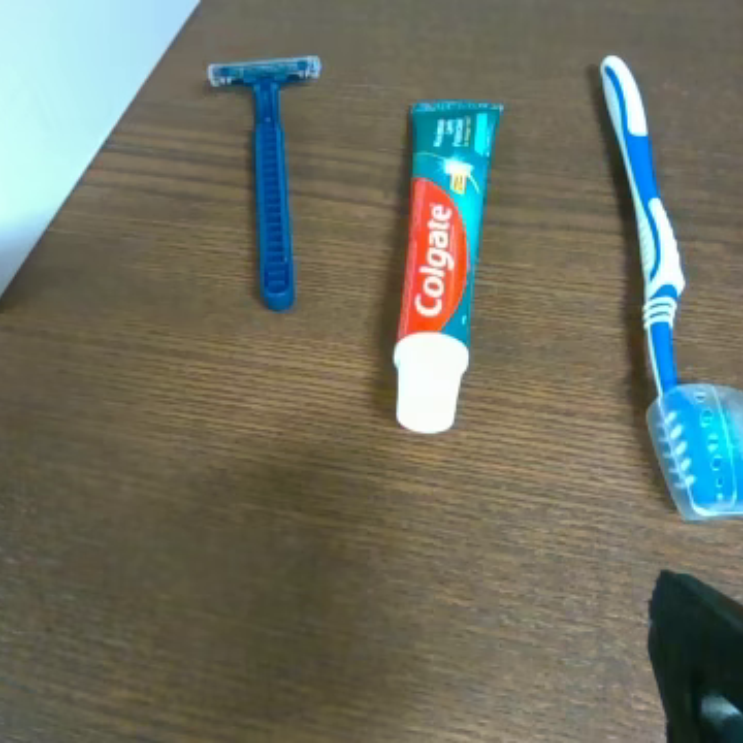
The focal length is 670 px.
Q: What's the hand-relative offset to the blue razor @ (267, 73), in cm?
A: left 1.3, up 6.8, forward 23.4
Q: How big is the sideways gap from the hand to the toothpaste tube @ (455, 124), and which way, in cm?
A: right 5.9
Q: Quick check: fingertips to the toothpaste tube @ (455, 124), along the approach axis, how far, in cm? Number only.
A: 19.4
